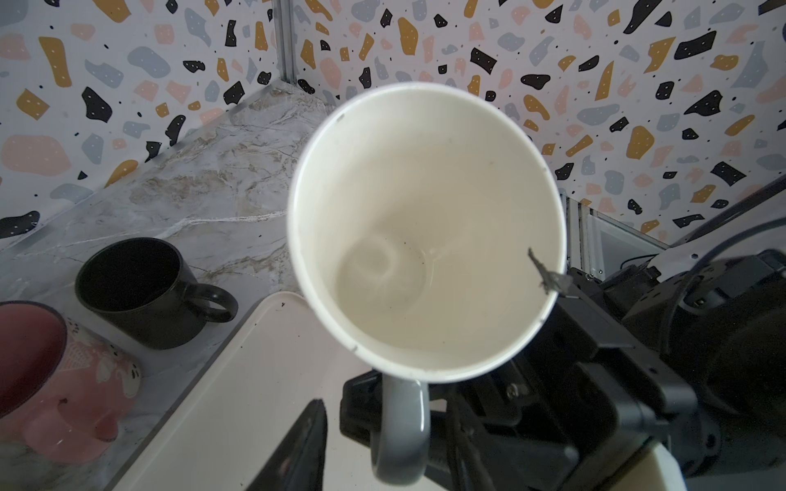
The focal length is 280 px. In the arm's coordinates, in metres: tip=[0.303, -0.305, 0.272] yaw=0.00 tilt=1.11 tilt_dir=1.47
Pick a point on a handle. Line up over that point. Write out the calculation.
Handle: at (399, 444)
Where the gripper would land: (385, 417)
Offset right in the picture ≈ 0.002 m
Offset up in the picture ≈ -0.008 m
Picture right, in the arm's axes = (cos(yaw), sin(yaw)) = (cos(0.00), sin(0.00)) = (1.000, 0.000)
Picture up, in the arm's axes = (-sin(yaw), cos(yaw)) = (0.000, 1.000)
Move = offset right × picture right + offset up × picture up = 0.002 × (1.000, 0.000) + (-0.008) × (0.000, 1.000) = (0.002, -0.008) m
Goal = tip + move = (0.303, -0.305) + (0.002, -0.008) = (0.305, -0.313) m
Length of the move = √(0.002² + (-0.008)²) = 0.008 m
Already lined up (within 0.02 m)? 0.008 < 0.02, so yes
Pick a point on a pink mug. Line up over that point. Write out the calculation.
Pink mug: at (69, 381)
Where the gripper would land: (385, 417)
Offset right in the picture ≈ -0.210 m
Offset up in the picture ≈ 0.042 m
Picture right, in the arm's axes = (cos(yaw), sin(yaw)) = (cos(0.00), sin(0.00)) = (1.000, 0.000)
Picture up, in the arm's axes = (-sin(yaw), cos(yaw)) = (0.000, 1.000)
Move = offset right × picture right + offset up × picture up = -0.210 × (1.000, 0.000) + 0.042 × (0.000, 1.000) = (-0.210, 0.042) m
Goal = tip + move = (0.303, -0.305) + (-0.210, 0.042) = (0.093, -0.263) m
Length of the move = √((-0.210)² + 0.042²) = 0.214 m
Already lined up (within 0.02 m)? 0.214 ≥ 0.02, so no
